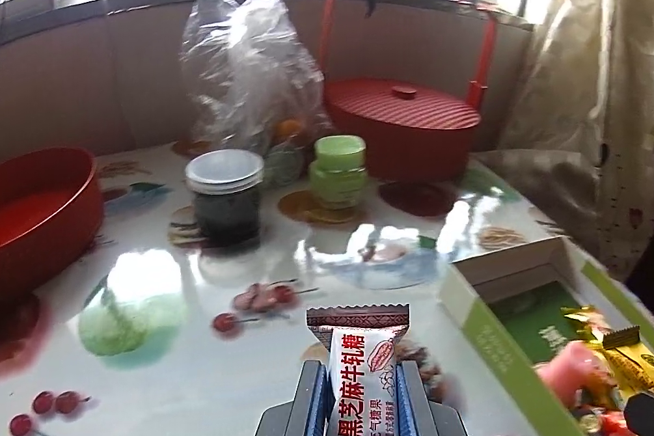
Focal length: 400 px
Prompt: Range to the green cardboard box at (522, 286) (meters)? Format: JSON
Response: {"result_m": 0.343}

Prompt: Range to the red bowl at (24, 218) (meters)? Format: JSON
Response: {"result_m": 0.340}

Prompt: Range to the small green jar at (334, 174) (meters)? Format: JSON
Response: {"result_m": 0.387}

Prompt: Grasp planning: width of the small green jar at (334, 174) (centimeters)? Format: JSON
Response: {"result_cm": 5.8}

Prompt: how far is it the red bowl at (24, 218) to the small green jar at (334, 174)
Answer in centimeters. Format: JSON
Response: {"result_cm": 36.4}

